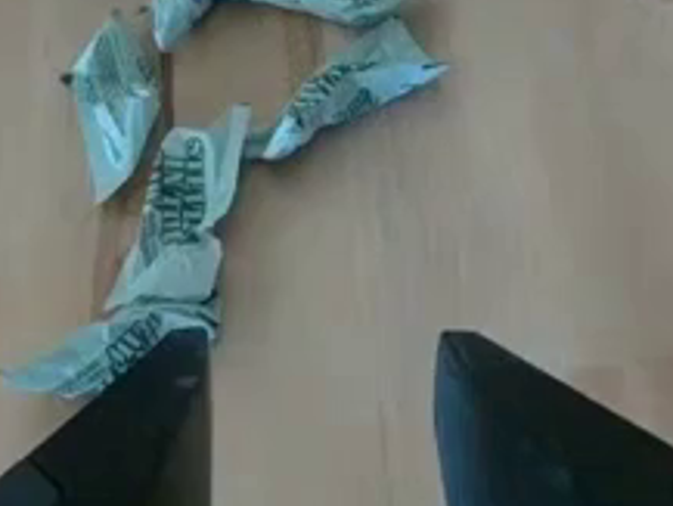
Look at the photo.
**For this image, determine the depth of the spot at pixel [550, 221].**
Looks like 0.241 m.

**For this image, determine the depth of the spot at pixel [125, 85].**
Looks like 0.273 m.

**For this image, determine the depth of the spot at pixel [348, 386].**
Looks like 0.232 m.

